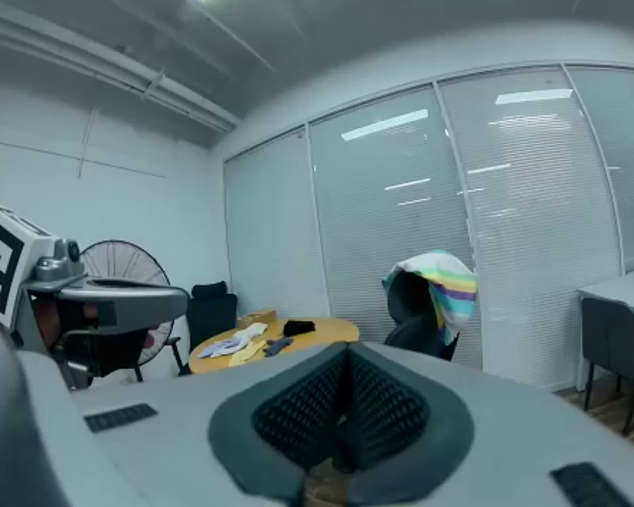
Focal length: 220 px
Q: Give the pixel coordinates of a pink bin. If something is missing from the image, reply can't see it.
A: can't see it
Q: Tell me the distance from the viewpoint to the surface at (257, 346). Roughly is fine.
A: Roughly 1.2 m from the viewpoint.
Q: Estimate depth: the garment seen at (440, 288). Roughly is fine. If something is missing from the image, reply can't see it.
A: Looks like 0.5 m.
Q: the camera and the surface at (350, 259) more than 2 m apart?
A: No
